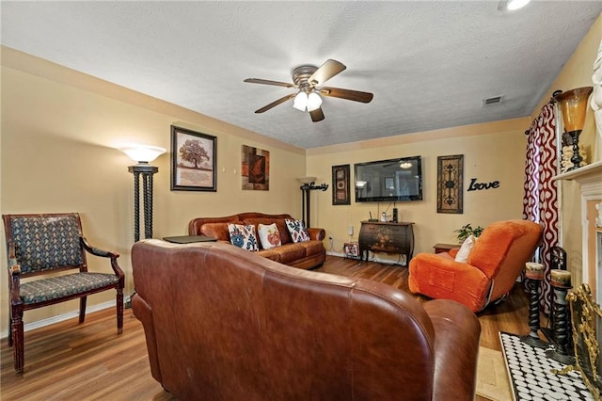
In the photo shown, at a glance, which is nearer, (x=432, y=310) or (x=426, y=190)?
(x=432, y=310)

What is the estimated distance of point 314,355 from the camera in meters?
0.72

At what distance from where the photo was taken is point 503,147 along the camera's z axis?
378cm

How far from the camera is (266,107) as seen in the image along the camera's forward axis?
8.46ft

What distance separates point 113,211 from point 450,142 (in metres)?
4.83

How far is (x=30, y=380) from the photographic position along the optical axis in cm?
157

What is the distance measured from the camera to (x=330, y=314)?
0.67m

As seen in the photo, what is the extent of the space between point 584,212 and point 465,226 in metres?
2.33

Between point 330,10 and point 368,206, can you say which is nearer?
point 330,10

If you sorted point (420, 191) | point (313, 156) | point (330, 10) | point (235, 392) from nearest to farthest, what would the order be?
point (235, 392), point (330, 10), point (420, 191), point (313, 156)

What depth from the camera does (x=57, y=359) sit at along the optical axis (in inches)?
70.4

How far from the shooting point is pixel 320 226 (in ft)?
18.3

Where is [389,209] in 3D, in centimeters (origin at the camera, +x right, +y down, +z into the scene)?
(166, 17, 471)

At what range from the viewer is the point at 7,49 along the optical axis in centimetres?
204

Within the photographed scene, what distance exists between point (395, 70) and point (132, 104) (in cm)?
285

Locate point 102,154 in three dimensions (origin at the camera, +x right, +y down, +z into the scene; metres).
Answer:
(-2.07, -0.48, 2.63)

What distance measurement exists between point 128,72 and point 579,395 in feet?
13.5

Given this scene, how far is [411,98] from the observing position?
3025mm

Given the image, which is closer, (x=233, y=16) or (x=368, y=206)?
(x=233, y=16)

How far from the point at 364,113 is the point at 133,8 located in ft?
8.98

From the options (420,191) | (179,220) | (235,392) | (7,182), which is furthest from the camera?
(420,191)

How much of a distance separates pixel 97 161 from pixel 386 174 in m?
4.16

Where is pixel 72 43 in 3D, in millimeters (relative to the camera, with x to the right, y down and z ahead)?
(-1803, -1238, 1989)
